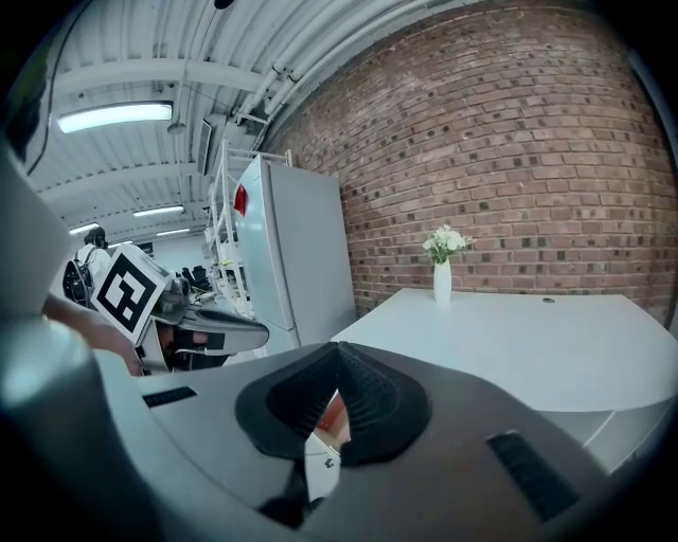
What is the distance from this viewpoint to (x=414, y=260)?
83.9cm

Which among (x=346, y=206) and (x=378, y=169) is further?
(x=346, y=206)

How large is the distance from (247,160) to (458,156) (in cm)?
142.9

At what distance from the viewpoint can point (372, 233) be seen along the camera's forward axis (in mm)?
990

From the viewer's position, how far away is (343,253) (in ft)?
3.43

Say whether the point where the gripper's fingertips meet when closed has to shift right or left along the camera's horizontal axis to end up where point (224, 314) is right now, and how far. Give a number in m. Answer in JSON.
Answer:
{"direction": "left", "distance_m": 0.157}

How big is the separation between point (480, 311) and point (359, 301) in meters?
0.80

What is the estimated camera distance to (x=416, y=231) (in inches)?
31.39

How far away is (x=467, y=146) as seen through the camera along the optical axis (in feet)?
1.70

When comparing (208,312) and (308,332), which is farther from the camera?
(308,332)

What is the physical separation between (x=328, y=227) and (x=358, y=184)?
354mm

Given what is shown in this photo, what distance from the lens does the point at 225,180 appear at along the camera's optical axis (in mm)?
928

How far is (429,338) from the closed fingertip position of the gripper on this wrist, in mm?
451

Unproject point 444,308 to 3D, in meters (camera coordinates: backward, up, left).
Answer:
(-0.576, -0.172, -0.425)

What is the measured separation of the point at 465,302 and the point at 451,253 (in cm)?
24.0

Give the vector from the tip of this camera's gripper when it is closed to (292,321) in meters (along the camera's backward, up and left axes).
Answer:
(-0.642, -0.216, 0.222)

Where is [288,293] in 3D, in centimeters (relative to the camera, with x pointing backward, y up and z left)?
(-73.4, -12.9, 24.1)

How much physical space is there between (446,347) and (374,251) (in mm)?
721

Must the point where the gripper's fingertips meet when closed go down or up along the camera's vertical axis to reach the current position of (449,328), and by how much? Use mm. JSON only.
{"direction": "down", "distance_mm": 147}

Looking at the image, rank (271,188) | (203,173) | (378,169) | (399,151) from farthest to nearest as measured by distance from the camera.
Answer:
(203,173)
(378,169)
(399,151)
(271,188)

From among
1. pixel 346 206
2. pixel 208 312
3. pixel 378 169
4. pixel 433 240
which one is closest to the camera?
pixel 208 312

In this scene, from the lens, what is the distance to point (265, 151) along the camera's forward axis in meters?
1.80

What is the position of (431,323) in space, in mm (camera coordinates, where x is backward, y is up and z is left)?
(-497, -198, -318)

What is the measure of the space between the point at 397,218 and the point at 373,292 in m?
0.51

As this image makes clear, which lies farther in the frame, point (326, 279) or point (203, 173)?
point (203, 173)

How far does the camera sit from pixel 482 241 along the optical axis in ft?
1.92

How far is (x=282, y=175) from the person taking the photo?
700mm
